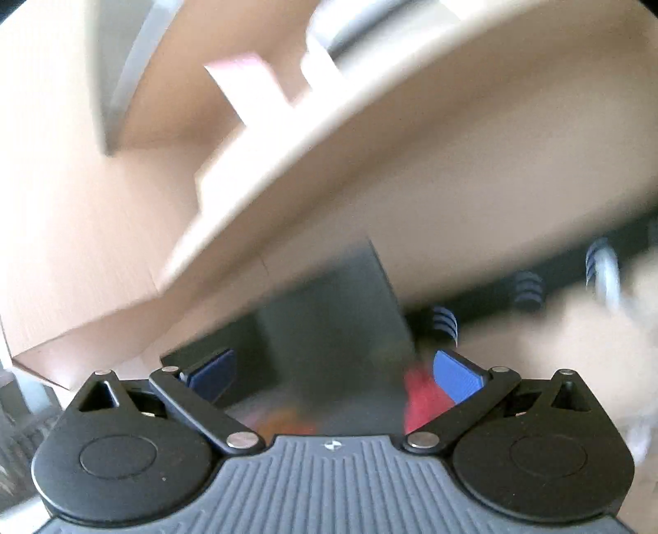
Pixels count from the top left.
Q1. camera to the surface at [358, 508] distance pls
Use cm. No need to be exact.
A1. That's 4 cm.

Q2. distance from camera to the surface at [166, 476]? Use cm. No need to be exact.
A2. Roughly 4 cm.

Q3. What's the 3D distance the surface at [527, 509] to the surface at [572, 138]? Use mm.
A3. ~384 mm

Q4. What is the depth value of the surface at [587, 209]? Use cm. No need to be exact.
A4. Close to 25 cm.

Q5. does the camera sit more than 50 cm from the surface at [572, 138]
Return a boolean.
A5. False

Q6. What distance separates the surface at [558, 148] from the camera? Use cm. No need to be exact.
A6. Somewhere near 26 cm.

